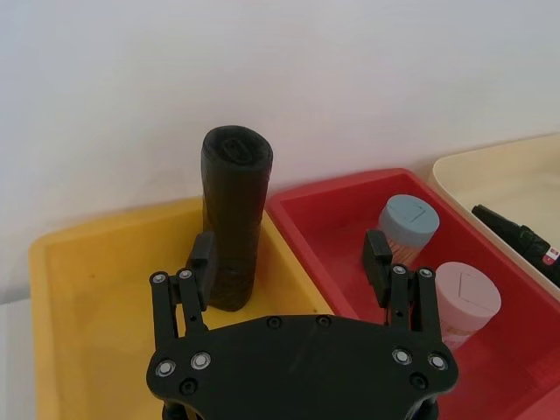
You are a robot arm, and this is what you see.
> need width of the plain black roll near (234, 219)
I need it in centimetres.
4.2 cm
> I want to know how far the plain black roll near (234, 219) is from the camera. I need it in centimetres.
22.9 cm
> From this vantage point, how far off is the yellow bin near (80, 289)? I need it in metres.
0.291 m
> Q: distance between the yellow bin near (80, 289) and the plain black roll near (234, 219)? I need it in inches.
6.5 in
